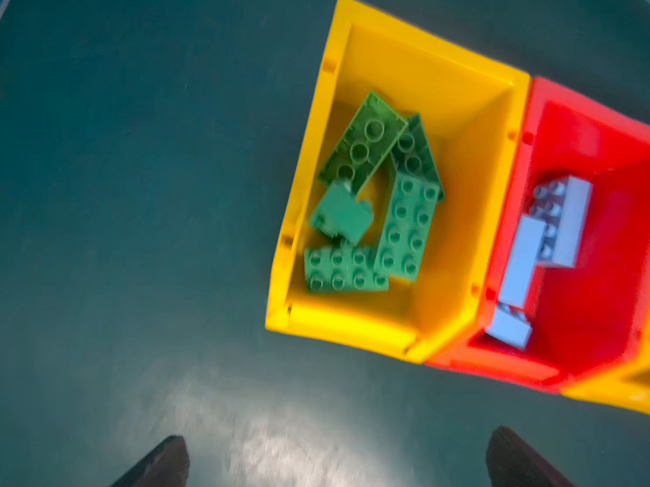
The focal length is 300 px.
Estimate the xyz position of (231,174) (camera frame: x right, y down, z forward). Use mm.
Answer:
(-72, -49, 239)

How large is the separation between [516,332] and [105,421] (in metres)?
0.32

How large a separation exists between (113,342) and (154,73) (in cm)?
19.1

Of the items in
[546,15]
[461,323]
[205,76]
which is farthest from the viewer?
[546,15]

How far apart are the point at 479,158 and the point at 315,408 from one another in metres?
0.22

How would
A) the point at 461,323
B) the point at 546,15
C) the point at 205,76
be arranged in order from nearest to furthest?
the point at 461,323 → the point at 205,76 → the point at 546,15

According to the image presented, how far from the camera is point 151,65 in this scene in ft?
0.77

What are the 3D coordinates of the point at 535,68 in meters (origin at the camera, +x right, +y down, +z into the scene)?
(0.193, -0.148, 0.274)

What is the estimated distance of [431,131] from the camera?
9.61 inches

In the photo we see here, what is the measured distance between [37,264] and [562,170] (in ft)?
1.36

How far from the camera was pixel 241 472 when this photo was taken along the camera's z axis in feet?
0.77

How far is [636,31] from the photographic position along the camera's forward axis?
0.944ft

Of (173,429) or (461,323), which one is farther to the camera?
(173,429)

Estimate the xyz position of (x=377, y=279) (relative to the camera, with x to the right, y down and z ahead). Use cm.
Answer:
(4.0, 2.6, 21.9)

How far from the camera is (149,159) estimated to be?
23.2 cm

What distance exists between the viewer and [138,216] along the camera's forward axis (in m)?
0.23

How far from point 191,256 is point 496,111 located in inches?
9.26

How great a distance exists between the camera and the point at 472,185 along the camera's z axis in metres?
0.20

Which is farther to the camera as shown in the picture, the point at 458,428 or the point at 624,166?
the point at 458,428

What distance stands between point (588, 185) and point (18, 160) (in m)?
0.43

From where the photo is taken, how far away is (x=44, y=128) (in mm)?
224

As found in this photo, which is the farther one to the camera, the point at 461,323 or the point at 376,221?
the point at 376,221

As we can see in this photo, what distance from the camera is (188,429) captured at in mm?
229
